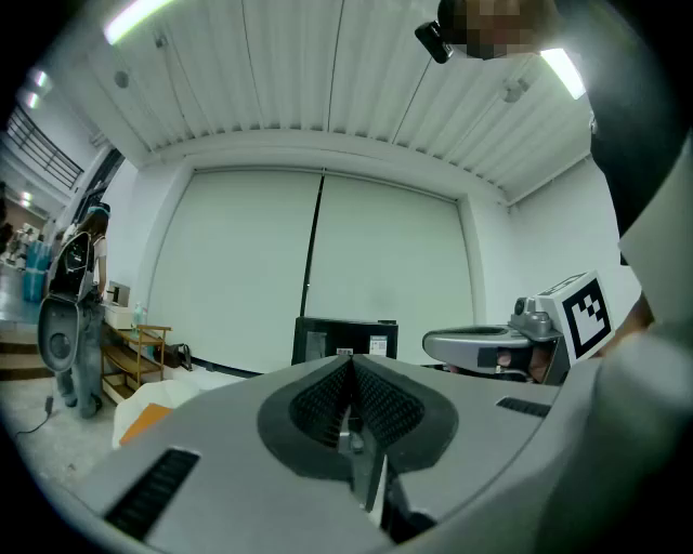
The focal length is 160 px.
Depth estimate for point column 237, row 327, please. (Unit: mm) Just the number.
1195
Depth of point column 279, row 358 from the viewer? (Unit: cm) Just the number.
121.2
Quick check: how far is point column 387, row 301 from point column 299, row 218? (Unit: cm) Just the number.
113.9
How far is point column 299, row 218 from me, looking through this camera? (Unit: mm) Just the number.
1481
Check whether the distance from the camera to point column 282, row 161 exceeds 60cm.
Yes
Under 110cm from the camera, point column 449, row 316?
No
